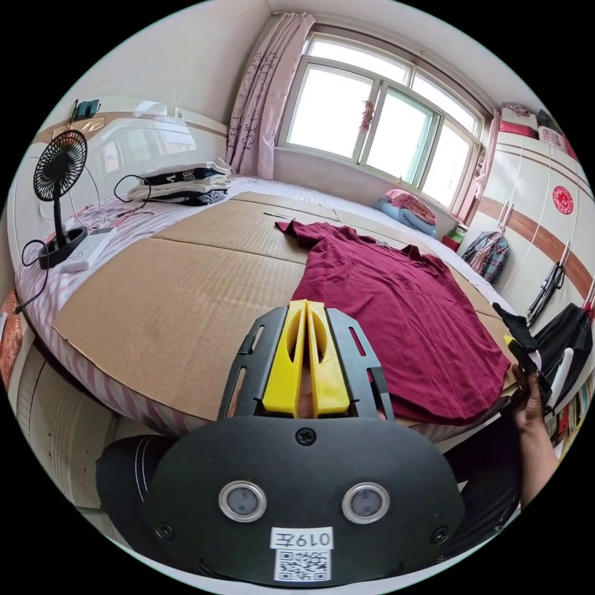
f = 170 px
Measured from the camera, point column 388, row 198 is 79.6 inches away.
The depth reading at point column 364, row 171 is 80.1 inches.
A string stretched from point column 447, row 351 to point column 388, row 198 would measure 99.9 inches.
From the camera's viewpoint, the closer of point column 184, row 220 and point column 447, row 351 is point column 447, row 351.
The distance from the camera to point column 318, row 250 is 17.1 inches.
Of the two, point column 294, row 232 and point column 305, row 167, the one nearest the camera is point column 294, row 232.
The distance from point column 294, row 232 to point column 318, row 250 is 5.1 inches.
